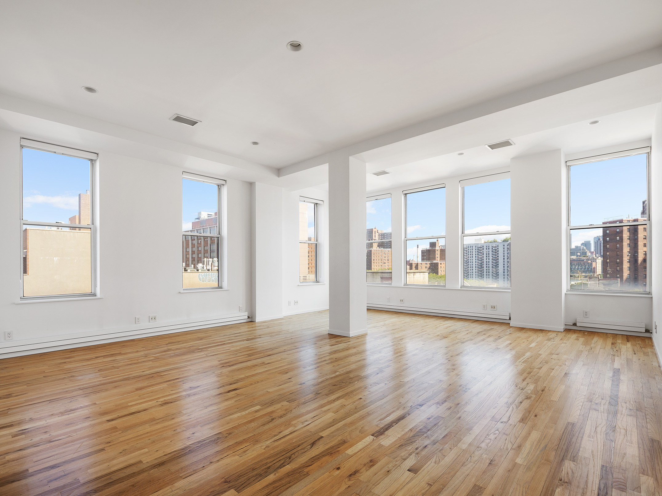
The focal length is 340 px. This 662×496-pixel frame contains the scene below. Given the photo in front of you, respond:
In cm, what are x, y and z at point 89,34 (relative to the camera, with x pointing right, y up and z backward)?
(-192, 170, -269)

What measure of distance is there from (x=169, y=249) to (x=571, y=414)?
5598mm

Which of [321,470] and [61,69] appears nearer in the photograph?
[321,470]

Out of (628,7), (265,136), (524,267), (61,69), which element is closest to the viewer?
(628,7)

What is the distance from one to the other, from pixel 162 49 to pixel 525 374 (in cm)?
451

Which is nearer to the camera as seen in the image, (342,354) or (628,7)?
(628,7)

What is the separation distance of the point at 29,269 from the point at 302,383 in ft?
13.2

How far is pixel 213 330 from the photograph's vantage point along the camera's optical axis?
5.82 m

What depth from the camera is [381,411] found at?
2.54m

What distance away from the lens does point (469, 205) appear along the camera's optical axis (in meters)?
7.18

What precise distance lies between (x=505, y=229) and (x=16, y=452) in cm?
729

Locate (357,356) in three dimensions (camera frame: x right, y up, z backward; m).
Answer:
(0.32, -1.31, -4.08)

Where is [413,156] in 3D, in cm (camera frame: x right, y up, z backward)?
(128, 142, -523)

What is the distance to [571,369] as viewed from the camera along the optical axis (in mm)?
3549

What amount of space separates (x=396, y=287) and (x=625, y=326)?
13.6 feet

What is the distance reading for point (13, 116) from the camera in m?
3.78

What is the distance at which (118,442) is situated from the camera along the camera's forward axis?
2.13m

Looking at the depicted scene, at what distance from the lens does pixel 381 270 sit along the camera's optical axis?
859 cm

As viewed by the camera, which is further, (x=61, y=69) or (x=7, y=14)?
(x=61, y=69)

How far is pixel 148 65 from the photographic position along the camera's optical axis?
3.11 m

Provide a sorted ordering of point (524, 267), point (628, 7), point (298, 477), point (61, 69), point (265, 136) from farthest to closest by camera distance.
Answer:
point (524, 267)
point (265, 136)
point (61, 69)
point (628, 7)
point (298, 477)

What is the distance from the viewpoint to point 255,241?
6.71 m

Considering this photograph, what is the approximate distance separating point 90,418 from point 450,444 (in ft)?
8.29
